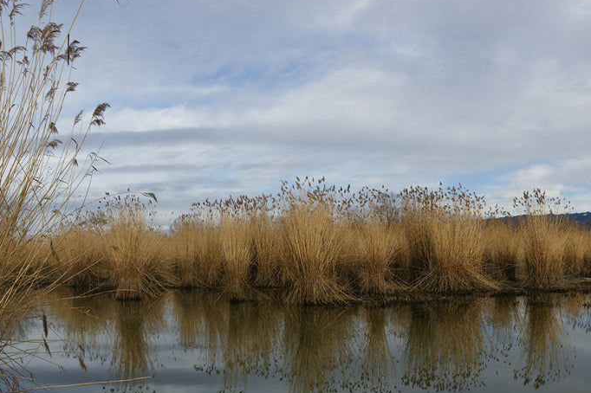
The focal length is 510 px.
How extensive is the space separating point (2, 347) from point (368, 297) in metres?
5.56

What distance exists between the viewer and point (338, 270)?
8051 mm

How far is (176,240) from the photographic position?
10665mm

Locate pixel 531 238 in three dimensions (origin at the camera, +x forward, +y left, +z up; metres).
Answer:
(8.62, -4.13, -0.74)

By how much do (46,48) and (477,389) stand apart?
3358 millimetres

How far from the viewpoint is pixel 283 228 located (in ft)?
26.1

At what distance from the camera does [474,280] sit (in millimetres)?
8168

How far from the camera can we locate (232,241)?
331 inches

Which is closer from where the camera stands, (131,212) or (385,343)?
(385,343)

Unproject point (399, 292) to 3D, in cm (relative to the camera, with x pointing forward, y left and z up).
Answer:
(777, -160, -148)

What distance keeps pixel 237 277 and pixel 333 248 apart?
5.77 ft

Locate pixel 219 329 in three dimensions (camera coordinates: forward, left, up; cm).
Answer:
(572, 83, -148)

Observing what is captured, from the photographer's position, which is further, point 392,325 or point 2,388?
point 392,325

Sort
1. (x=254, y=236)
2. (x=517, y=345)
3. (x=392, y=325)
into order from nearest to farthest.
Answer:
(x=517, y=345), (x=392, y=325), (x=254, y=236)

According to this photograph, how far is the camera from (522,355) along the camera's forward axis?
14.3 ft

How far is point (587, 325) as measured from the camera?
5626 mm

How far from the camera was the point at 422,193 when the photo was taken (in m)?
9.05

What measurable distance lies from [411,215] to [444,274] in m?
1.24

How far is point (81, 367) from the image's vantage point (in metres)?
4.37

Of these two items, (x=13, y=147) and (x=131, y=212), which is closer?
(x=13, y=147)

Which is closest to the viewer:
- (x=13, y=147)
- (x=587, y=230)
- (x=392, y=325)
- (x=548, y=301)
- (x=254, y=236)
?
(x=13, y=147)

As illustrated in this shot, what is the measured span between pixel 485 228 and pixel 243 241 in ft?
14.1

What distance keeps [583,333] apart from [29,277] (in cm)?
517
